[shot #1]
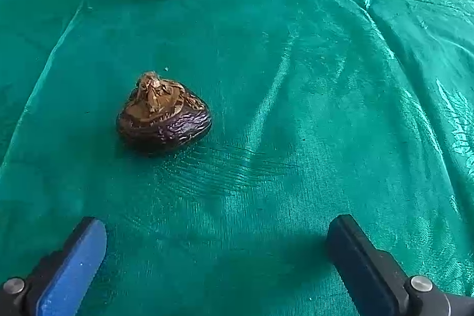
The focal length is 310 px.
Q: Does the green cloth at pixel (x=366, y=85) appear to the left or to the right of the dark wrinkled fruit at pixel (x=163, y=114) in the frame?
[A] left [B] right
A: [B] right
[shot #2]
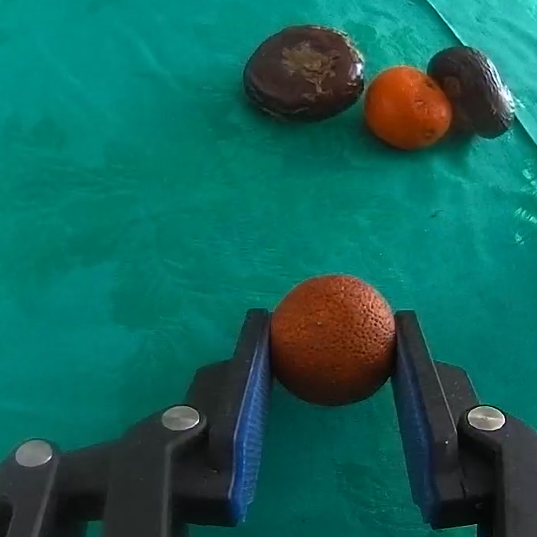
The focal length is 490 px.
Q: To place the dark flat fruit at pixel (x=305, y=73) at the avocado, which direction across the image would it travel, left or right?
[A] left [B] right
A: [B] right
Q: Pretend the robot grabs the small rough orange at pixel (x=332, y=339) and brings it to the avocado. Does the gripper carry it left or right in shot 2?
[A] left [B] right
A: [B] right
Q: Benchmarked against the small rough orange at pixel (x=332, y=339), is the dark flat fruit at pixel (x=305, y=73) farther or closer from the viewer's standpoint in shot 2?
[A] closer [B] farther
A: [B] farther
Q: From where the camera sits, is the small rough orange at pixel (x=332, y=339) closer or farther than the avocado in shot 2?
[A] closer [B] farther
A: [A] closer
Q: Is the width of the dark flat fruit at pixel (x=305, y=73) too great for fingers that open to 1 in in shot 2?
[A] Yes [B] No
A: [A] Yes
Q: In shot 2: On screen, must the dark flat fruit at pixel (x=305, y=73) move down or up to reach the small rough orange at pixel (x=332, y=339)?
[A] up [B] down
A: [B] down
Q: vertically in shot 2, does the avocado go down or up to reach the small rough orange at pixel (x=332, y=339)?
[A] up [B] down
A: [B] down
